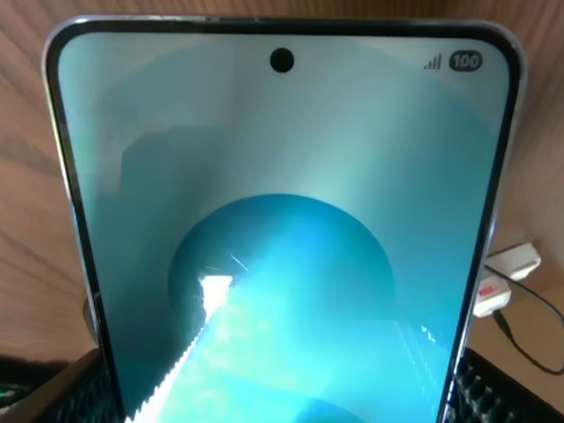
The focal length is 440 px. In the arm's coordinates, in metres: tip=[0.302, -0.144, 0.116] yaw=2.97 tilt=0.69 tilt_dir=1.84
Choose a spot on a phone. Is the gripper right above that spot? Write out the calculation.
Phone: at (279, 244)
Going straight down, the gripper lands at: (284, 372)
Gap right in the image ≈ 0.004 m
Gap up in the image ≈ 0.030 m
Image right, in the arm's axes = (cos(yaw), sin(yaw)) = (cos(2.97), sin(2.97)) = (-0.985, 0.171)
Image up, in the arm's axes = (-sin(yaw), cos(yaw)) = (-0.171, -0.985)
Move = gap right × image right + gap up × image up = 0.004 × (-0.985, 0.171) + 0.030 × (-0.171, -0.985) = (-0.009, -0.029) m
Target = tip + move = (0.302, -0.144) + (-0.009, -0.029) = (0.293, -0.173) m
Length of the move = √((-0.009)² + (-0.029)²) = 0.030 m
Lined up (within 0.02 m)? 0.030 ≥ 0.02, so no
